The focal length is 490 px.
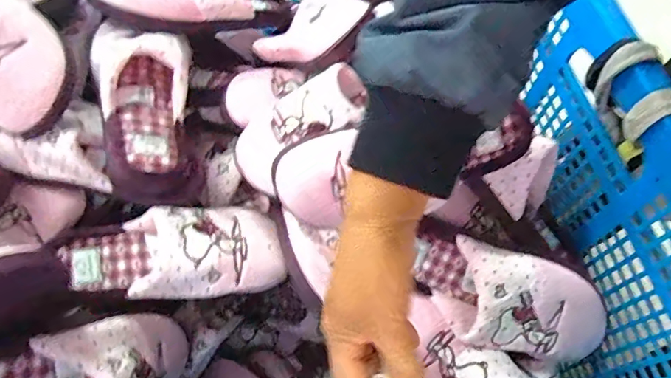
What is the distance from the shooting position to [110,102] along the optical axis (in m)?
0.483

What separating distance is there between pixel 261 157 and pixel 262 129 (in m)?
0.031

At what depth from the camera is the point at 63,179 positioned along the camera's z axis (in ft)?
1.594

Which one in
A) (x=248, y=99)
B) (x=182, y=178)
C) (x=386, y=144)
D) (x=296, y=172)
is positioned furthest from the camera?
(x=248, y=99)

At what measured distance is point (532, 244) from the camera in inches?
20.10

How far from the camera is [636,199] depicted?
0.440m

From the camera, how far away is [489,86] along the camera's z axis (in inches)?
11.76

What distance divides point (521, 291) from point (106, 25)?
50.4cm

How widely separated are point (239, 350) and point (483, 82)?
53.6cm

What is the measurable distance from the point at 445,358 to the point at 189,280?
0.259 metres

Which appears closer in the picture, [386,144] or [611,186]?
[386,144]

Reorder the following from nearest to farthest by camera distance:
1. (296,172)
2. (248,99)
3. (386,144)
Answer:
(386,144)
(296,172)
(248,99)

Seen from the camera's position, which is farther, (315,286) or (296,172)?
(315,286)

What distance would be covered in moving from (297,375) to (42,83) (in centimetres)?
47.7

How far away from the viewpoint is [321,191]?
1.465ft

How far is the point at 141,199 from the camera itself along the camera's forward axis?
490 millimetres

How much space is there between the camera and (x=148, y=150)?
483mm

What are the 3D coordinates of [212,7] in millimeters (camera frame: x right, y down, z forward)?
(-139, -205, 556)

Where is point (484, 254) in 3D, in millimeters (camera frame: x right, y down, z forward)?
(142, 62, 467)

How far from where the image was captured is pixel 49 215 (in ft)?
1.629

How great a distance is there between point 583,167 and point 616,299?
133 mm

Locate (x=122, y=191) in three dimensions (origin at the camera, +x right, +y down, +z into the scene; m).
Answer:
(-0.206, 0.003, 0.477)

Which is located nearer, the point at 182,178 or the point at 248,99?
the point at 182,178
